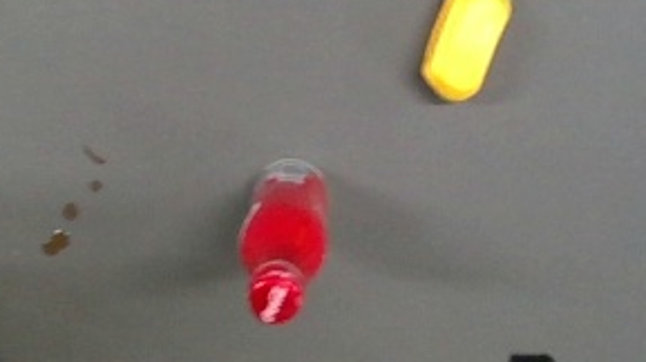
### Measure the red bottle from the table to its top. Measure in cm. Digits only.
18.3

